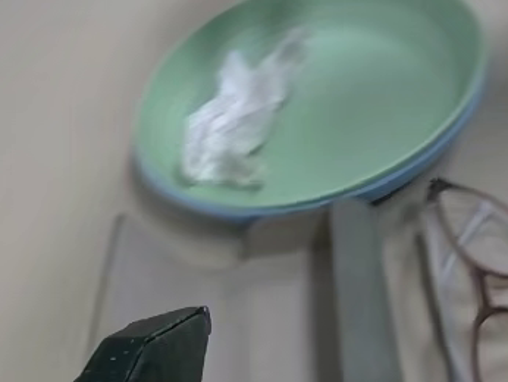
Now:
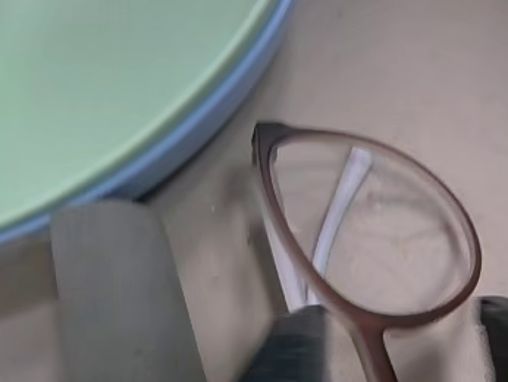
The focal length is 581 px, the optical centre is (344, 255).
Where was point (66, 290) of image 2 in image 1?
[321, 239]
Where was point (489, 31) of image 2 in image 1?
out of view
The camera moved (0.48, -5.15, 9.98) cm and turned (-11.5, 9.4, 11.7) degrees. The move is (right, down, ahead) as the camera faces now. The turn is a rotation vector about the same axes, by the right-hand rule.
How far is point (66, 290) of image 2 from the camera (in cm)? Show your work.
Same point in image 1: (321, 239)
Lens distortion: small
Corrected for the turn = (321, 239) rotated by (11.5, -9.4, -11.7) degrees = (207, 134)
Shift in y = 134 - 290 = -156 px
Pixels from centre = 134 - 255 = -121 px
Depth = (focal length × move down - pixels from centre × move ahead) / shift = (581 × (-5.15) - (-121) × 9.98) / (-156) = (-2992.15 - (-1207.58)) / (-156) = -1784.57 / (-156) = 11.4 cm
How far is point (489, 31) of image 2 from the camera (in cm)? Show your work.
Same point in image 1: out of view, so can't triangulate
Estimated depth ≈ 15.2 cm
